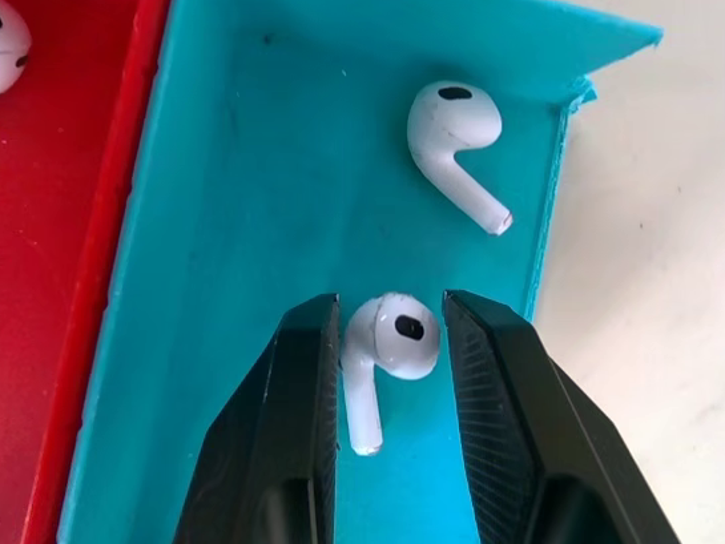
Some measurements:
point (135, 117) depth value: 8.9 centimeters
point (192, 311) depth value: 12.3 centimeters
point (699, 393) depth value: 14.5 centimeters
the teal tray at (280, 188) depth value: 12.5 centimeters
